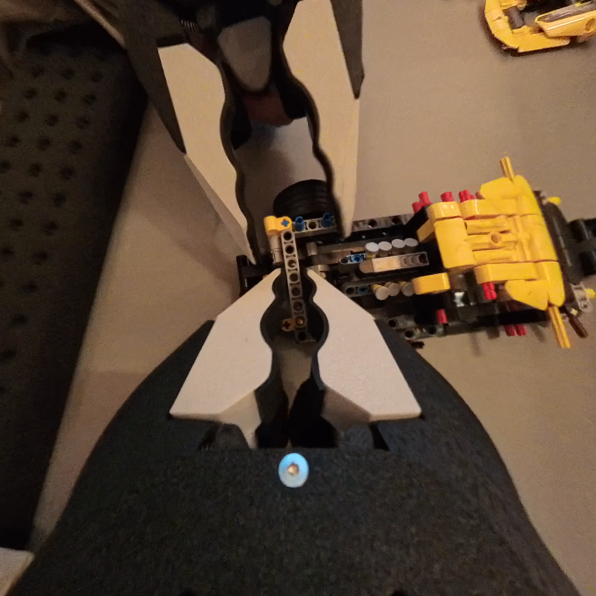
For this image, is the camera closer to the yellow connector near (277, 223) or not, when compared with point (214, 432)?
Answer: nope
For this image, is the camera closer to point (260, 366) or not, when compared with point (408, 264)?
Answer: yep
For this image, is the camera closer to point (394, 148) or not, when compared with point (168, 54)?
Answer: nope
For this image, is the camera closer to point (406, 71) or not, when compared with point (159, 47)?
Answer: nope
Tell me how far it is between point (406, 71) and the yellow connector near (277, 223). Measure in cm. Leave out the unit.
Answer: 21
